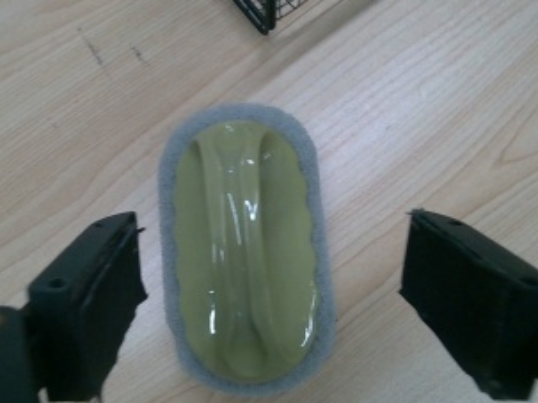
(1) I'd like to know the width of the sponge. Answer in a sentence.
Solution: My estimate is 8.4 cm.
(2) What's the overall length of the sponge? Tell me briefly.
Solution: Around 15.3 cm, longest side.
